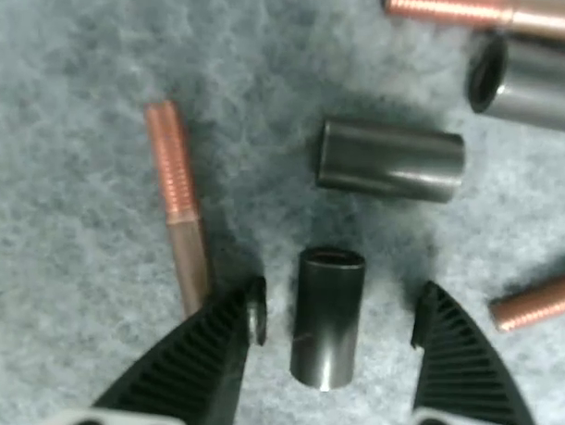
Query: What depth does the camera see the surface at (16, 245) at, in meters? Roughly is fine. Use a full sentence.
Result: From where the picture was taken, the surface at (16, 245) is about 0.12 meters away.
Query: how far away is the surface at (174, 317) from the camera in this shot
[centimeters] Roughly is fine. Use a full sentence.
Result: In camera coordinates, the surface at (174, 317) has a depth of 12 centimeters.
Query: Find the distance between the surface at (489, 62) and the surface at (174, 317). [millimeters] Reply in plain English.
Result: Straight-line distance, the surface at (489, 62) to the surface at (174, 317): 105 millimeters.
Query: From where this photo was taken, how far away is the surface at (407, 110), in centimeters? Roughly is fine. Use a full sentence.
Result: The surface at (407, 110) lies at roughly 11 centimeters from the camera.
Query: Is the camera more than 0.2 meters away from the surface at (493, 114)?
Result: No.
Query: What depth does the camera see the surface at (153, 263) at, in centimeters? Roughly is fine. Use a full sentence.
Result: Seen from the camera, the surface at (153, 263) lies at a depth of 12 centimeters.
